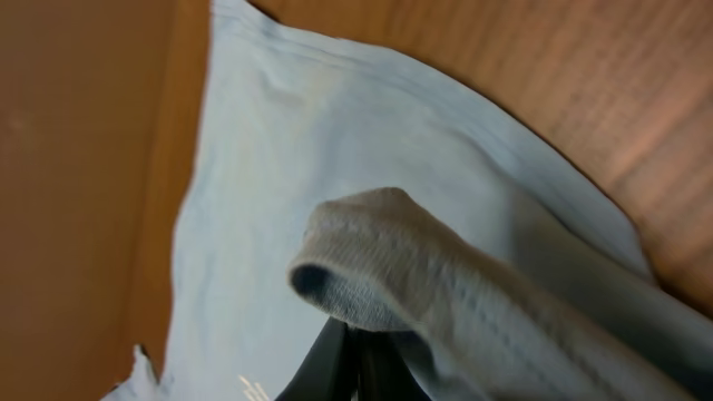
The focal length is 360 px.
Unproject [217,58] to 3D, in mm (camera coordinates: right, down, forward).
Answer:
(-107, -111, 285)

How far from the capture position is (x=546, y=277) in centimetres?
12.9

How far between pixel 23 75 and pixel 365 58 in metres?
0.31

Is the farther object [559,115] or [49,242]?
[49,242]

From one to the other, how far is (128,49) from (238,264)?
0.761 ft

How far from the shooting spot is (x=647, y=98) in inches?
4.23

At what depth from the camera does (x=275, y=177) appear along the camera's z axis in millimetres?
240

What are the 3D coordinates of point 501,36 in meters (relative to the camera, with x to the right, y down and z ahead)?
(0.056, -0.062, 0.136)

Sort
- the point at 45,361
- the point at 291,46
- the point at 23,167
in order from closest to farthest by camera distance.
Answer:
the point at 291,46 → the point at 23,167 → the point at 45,361

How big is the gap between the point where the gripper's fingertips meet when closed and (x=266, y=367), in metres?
0.20

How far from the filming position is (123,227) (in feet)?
1.44

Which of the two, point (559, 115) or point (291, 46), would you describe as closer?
point (559, 115)

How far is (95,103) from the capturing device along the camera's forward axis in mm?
342

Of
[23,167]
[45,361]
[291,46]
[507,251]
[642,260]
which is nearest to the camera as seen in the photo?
[642,260]

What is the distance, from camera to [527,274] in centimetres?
13.3

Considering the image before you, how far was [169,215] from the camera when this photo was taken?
376 mm

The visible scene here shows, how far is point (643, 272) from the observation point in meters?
0.11

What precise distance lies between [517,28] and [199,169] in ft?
0.90

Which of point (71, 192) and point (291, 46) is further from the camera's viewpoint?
point (71, 192)

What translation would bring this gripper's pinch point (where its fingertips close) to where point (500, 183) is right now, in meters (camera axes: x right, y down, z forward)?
(0.057, -0.041, 0.044)

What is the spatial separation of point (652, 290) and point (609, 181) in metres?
0.04

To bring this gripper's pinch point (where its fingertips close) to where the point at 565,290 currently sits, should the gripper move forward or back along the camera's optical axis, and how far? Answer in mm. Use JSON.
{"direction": "forward", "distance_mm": 30}

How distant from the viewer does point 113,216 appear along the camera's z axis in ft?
1.38

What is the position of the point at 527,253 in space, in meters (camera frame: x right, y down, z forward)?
(0.064, 0.020, 0.133)

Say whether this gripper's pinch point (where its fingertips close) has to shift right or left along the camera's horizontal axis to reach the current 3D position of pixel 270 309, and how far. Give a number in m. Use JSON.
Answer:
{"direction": "left", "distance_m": 0.058}

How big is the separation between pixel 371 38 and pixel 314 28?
4.5cm

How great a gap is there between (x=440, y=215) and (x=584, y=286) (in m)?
0.06
